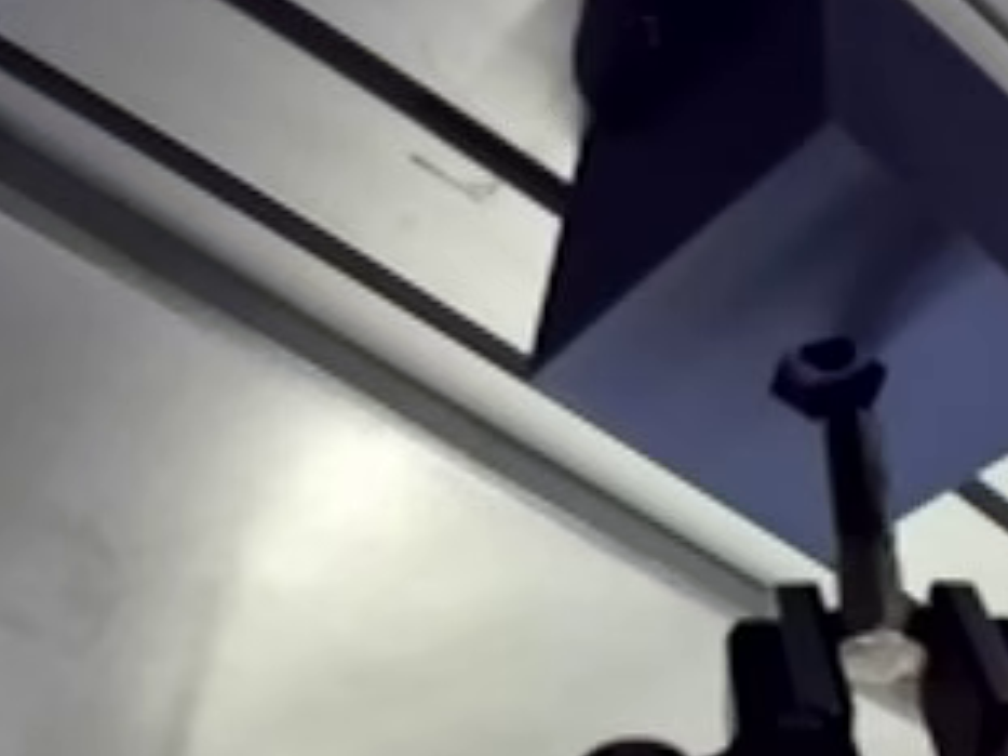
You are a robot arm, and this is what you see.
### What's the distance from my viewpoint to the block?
185 millimetres

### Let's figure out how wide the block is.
111 millimetres

